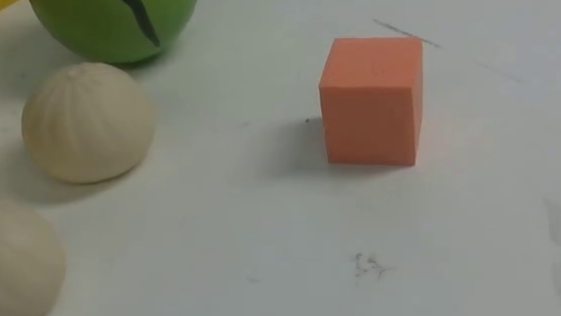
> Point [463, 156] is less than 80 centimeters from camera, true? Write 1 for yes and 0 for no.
1
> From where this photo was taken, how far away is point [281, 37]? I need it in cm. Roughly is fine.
Roughly 44 centimeters from the viewpoint.
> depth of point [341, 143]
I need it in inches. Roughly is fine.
Point [341, 143] sits about 14 inches away.
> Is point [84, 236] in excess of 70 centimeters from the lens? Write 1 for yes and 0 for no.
0
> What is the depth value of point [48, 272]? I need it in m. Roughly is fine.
I'd say 0.30 meters.
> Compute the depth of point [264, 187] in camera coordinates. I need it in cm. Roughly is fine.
Roughly 35 centimeters.
